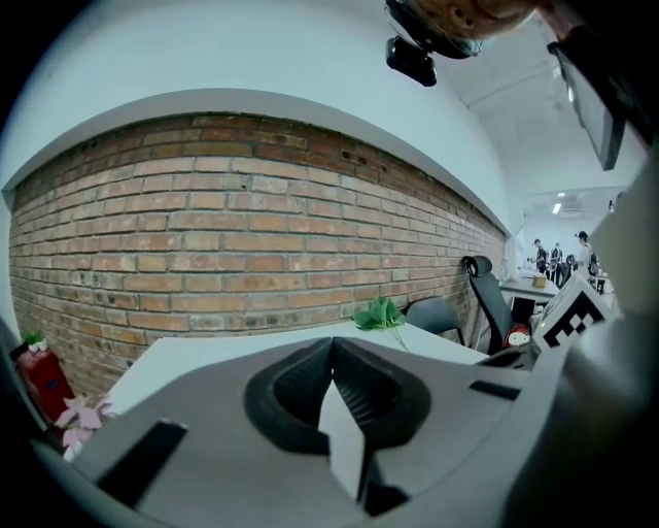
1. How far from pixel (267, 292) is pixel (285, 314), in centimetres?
8.8 cm
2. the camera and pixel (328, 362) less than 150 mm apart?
yes
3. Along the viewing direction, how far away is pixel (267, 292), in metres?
0.430 m
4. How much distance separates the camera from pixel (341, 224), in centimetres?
51.4 cm
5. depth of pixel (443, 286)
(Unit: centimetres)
79.9 cm
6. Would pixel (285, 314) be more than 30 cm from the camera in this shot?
yes
